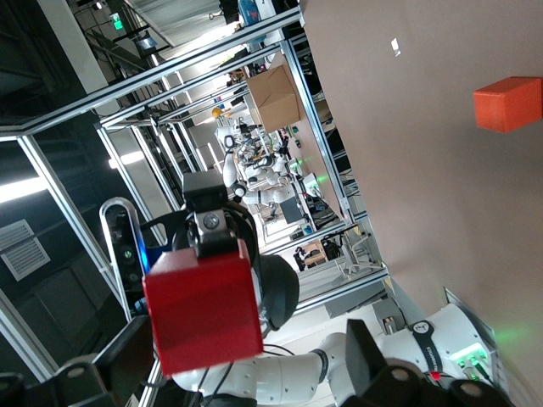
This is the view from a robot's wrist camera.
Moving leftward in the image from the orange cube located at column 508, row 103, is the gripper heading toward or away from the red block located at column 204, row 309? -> toward
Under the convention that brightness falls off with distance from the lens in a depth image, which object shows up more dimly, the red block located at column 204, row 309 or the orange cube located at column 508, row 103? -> the orange cube
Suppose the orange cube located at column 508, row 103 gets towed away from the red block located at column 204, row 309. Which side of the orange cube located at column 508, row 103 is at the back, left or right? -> left
